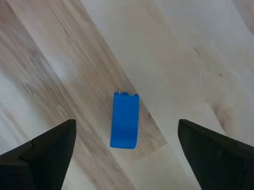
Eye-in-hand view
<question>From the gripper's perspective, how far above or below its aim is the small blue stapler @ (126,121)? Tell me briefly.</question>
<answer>Estimate: 0.1 cm up.</answer>
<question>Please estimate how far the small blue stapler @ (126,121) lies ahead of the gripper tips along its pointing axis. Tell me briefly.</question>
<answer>Roughly 0.6 cm ahead of the tips.</answer>
